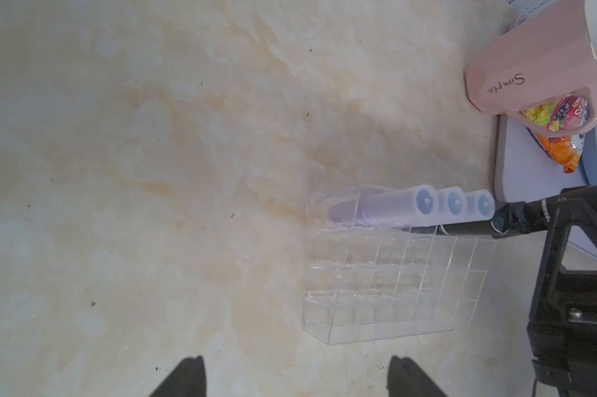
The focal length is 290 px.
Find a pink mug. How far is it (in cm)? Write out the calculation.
Pixel: (562, 53)
Opposite edges: (525, 21), (592, 128)
Size in the image = √((592 − 525)² + (128 − 21)²) = 126 px
Real size ≈ 10.9 cm
Depth = focal length × real size ÷ size in the image = 290 × 10.9 ÷ 126 = 25.1 cm
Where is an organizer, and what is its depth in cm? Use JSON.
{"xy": [391, 282], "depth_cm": 25.9}
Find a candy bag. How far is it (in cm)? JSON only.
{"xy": [562, 114], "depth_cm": 32.5}
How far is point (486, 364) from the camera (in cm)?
30.4
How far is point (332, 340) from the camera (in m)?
0.23
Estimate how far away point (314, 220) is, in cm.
23.2
